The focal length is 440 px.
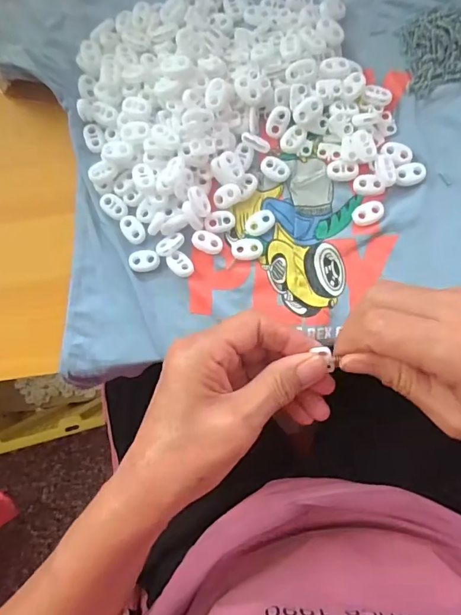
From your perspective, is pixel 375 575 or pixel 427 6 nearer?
pixel 375 575

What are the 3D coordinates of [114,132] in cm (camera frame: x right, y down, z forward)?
(-8.8, -13.2, 33.1)

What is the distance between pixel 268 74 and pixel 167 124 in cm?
8.2

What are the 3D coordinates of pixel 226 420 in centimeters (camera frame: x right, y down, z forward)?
(-0.2, 5.7, 22.0)

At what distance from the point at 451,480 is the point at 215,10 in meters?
0.479

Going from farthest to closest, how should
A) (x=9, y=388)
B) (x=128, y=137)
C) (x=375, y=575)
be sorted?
1. (x=9, y=388)
2. (x=128, y=137)
3. (x=375, y=575)

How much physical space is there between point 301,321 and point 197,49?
0.688 ft

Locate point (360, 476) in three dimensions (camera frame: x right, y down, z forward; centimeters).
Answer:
(14.3, 18.6, 48.3)

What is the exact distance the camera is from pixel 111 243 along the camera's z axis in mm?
328

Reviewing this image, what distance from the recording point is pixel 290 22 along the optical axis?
32.5 cm

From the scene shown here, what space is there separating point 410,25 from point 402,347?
0.856 ft

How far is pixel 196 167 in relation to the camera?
321 mm

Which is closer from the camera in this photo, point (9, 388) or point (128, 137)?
point (128, 137)

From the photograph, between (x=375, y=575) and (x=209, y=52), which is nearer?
(x=375, y=575)

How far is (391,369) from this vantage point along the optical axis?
0.229 metres

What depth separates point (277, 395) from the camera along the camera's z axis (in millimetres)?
238

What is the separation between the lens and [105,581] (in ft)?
0.805

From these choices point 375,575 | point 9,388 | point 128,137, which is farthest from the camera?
point 9,388

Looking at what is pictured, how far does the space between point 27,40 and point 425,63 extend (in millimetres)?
302

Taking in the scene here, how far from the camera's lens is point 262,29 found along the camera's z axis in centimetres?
32.5

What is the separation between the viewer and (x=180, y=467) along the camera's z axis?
0.220 m

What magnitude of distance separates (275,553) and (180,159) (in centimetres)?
28.4

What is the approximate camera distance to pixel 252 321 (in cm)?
24.2
